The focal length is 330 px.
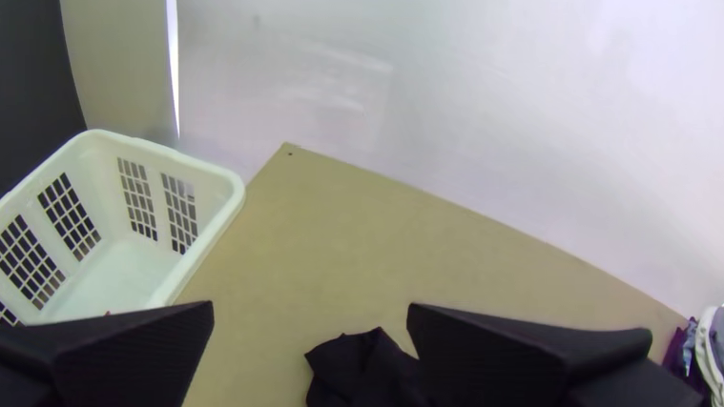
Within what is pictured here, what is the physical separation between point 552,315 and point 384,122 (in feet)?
1.497

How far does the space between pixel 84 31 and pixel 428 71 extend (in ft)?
3.331

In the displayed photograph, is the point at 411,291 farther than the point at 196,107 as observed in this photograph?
No

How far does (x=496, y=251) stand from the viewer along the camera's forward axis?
48.8 cm

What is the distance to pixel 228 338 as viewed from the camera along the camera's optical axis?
297 mm

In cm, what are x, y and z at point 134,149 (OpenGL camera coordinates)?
(-38.8, 10.3, -46.8)

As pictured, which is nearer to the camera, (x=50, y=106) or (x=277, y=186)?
(x=277, y=186)

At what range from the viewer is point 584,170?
1.825 feet

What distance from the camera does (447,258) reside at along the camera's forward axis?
45.2cm

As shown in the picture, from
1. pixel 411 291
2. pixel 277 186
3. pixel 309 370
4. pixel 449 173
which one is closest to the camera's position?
pixel 309 370

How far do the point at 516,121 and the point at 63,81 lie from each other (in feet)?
4.413

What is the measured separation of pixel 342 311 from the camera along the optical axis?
1.168ft

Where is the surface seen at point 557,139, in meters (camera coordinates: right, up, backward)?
(0.379, 0.126, -0.543)

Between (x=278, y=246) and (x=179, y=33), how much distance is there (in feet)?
1.937

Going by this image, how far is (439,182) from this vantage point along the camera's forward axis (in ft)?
2.233

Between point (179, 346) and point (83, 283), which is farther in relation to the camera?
point (83, 283)

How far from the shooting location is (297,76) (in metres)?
0.620

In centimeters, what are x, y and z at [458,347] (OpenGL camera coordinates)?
(2.6, -3.7, -7.8)

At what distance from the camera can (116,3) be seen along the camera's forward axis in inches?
22.53

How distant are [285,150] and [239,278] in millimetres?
269

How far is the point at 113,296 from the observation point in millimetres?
496

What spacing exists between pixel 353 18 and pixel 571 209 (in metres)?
0.579

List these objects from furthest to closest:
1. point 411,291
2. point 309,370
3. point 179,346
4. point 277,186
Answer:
point 277,186
point 411,291
point 309,370
point 179,346
